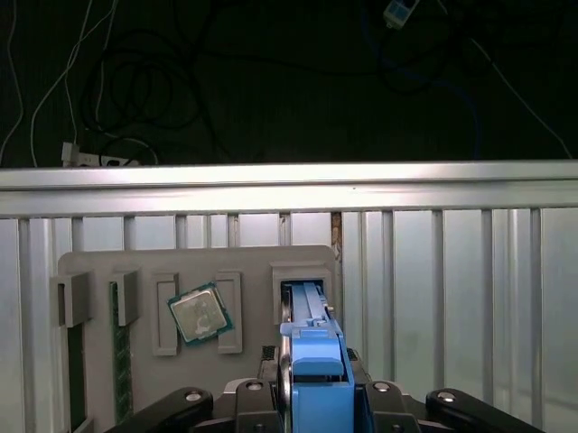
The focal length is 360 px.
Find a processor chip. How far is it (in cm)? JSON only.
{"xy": [200, 315], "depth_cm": 25.5}
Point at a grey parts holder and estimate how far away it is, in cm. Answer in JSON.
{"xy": [181, 267], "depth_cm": 26.4}
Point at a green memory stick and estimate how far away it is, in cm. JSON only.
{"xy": [116, 351], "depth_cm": 24.8}
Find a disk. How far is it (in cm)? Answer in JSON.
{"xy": [313, 359], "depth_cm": 11.8}
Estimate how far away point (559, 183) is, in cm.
28.3
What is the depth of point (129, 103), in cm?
108.8
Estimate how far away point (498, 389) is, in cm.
28.4
